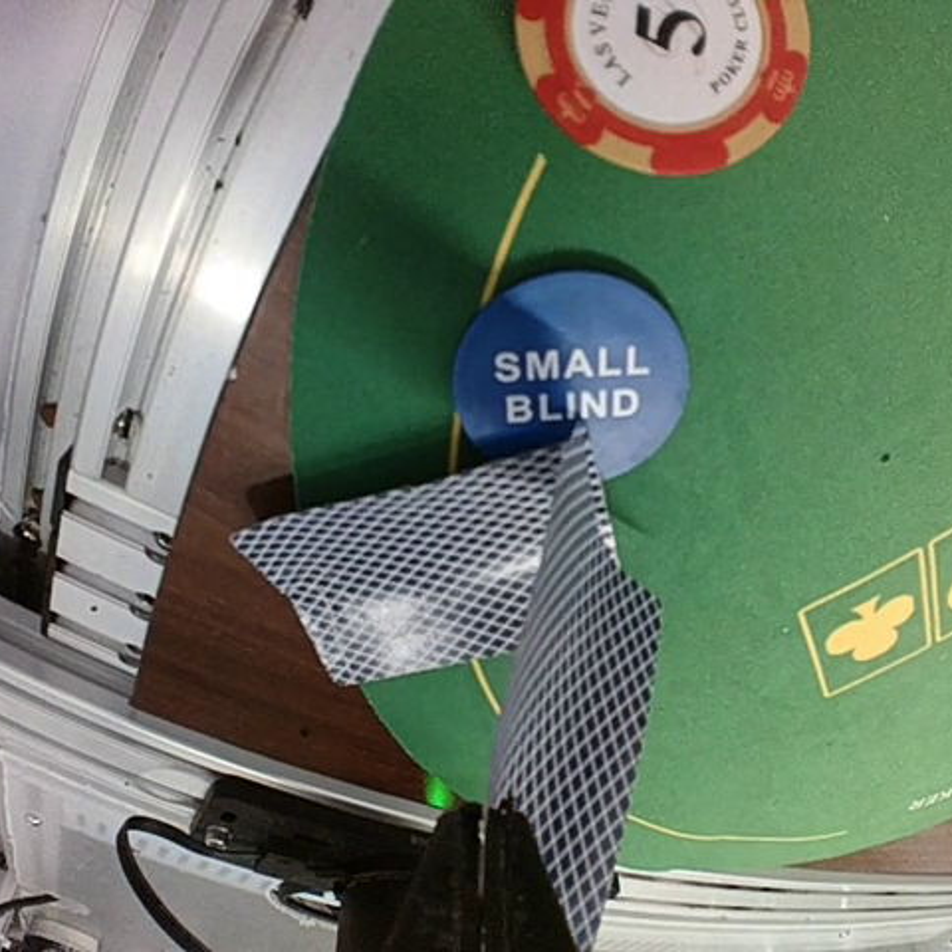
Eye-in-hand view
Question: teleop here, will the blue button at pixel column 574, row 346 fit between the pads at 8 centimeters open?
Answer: yes

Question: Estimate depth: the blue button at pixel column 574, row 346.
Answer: approx. 12.5 centimeters

